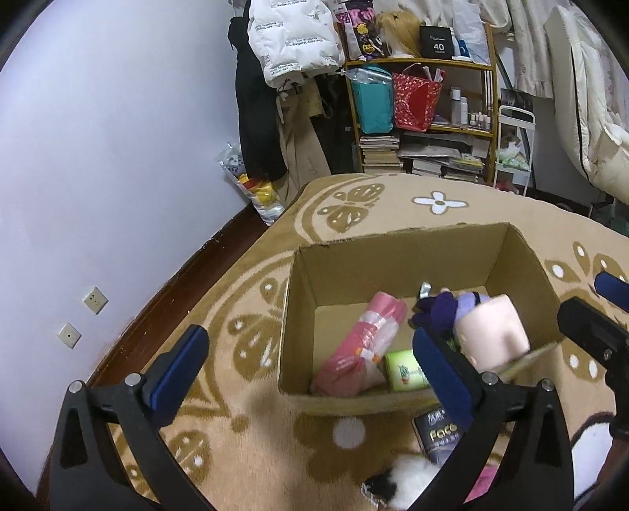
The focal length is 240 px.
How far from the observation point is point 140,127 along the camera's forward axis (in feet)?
2.263

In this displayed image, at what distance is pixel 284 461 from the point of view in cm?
17.4

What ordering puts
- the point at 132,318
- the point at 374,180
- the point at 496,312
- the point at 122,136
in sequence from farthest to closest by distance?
the point at 132,318, the point at 122,136, the point at 374,180, the point at 496,312

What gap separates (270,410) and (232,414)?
4.9 cm

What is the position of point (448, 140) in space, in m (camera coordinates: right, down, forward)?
(0.655, -0.553, 0.929)

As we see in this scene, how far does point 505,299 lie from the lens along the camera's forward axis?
13.7 centimetres

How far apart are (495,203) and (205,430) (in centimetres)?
64.1

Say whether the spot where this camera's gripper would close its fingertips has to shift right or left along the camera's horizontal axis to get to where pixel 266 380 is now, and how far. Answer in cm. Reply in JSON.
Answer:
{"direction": "left", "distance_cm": 5.2}

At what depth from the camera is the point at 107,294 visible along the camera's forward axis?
72.7cm

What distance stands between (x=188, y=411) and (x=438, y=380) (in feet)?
0.985

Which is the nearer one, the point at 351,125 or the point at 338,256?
the point at 338,256

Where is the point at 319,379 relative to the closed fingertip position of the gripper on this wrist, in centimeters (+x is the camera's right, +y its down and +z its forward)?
(0.8, 8.4, 8.4)

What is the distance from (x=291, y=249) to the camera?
16.88 inches

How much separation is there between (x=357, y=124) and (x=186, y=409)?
1181 mm

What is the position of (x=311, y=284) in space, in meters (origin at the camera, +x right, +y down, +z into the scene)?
(0.000, 0.031, 0.272)

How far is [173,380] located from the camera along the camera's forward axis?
0.067 meters

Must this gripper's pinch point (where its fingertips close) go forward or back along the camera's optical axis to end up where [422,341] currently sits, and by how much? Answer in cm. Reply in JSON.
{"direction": "back", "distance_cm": 3.5}

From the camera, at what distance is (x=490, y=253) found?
0.229m

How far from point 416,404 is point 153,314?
1.119m

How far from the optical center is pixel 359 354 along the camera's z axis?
228 millimetres

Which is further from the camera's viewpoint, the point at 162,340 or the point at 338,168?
the point at 338,168

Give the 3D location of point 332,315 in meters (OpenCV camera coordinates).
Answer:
(0.026, 0.072, 0.294)

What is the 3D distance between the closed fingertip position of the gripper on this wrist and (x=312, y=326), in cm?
15.6

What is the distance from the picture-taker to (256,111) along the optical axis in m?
0.889

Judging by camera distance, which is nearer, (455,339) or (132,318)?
(455,339)

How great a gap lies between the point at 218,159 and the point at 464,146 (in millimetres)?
1193

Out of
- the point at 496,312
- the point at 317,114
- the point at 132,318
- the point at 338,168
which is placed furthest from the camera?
the point at 338,168
